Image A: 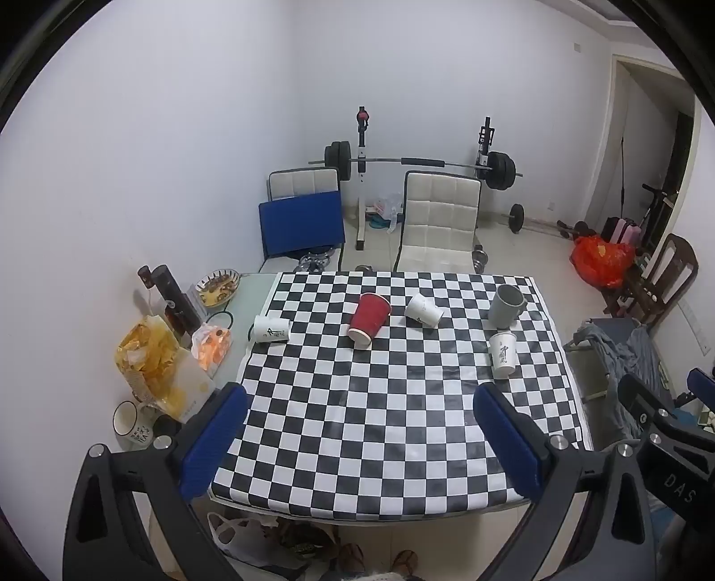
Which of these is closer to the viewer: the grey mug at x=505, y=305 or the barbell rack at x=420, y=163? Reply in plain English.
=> The grey mug, I think.
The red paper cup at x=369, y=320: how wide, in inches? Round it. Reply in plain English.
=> It measures about 3 in.
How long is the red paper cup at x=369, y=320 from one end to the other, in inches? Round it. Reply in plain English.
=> My estimate is 6 in.
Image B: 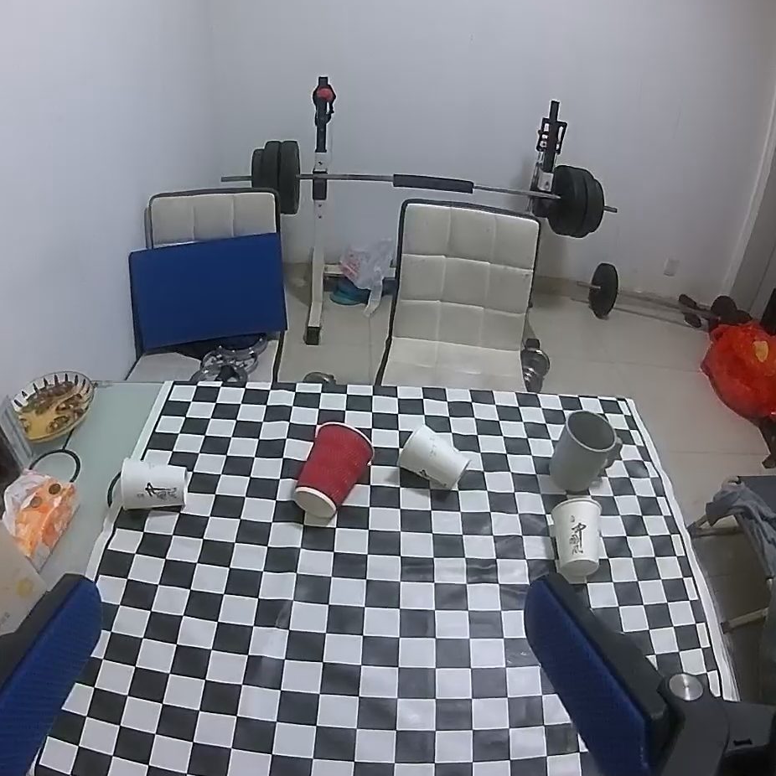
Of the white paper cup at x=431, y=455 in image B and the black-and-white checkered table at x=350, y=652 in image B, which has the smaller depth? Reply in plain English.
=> the black-and-white checkered table
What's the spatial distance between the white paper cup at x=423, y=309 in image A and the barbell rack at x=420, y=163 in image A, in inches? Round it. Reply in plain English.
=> 64 in
